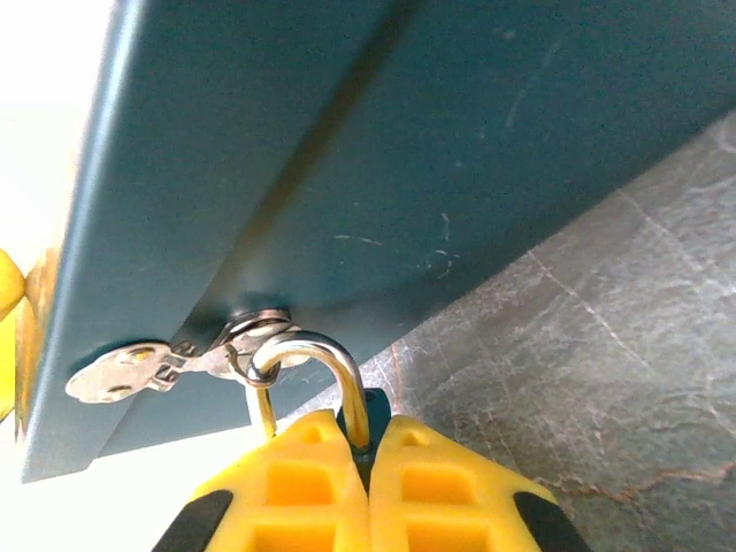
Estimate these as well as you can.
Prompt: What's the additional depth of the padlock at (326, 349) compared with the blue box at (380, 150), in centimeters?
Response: 2.7 centimetres behind.

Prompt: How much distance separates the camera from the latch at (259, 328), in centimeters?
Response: It's about 8.0 centimetres away.

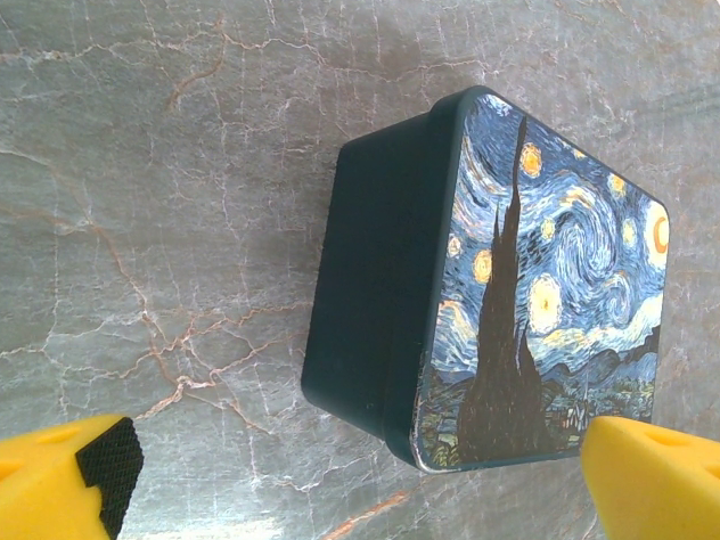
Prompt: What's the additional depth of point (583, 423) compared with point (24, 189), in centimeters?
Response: 5.7 centimetres behind.

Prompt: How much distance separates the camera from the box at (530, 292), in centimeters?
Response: It's about 16.7 centimetres away.

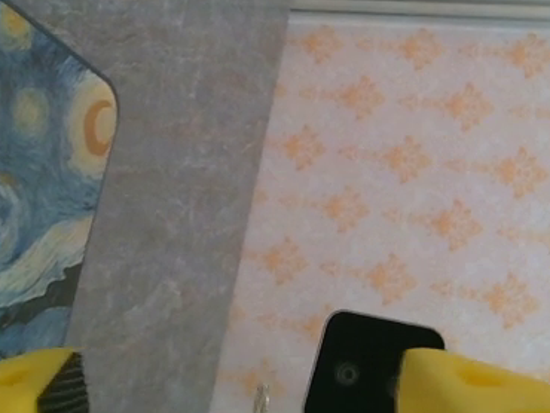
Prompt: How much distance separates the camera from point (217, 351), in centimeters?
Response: It's about 61.0 centimetres away.

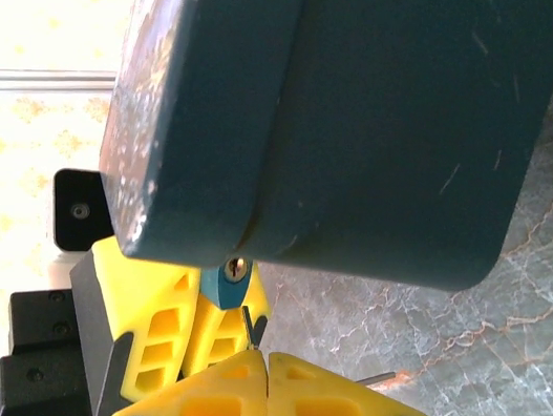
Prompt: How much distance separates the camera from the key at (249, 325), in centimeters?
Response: It's about 13.8 centimetres away.

